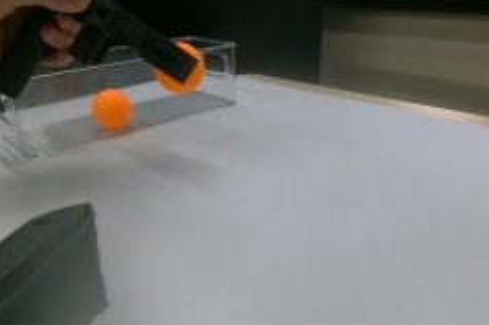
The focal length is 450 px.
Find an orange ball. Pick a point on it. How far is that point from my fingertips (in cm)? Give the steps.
Where the fingertips would meet: at (306, 216), depth: about 11.2 cm
Orange ball: at (110, 104), depth: about 44.1 cm
Ahead = object depth - fingertip depth = 44.1 - 11.2 = 32.9 cm
Right of the fingertips: about -16.5 cm
Down from the fingertips: about -9.0 cm
Distance = sqrt(ahead^2 + right^2 + down^2) = sqrt(32.9^2 + (-16.5)^2 + (-9.0)^2) = 37.9 cm
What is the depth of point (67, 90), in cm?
40.5
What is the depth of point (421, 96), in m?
1.697
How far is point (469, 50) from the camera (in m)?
1.518
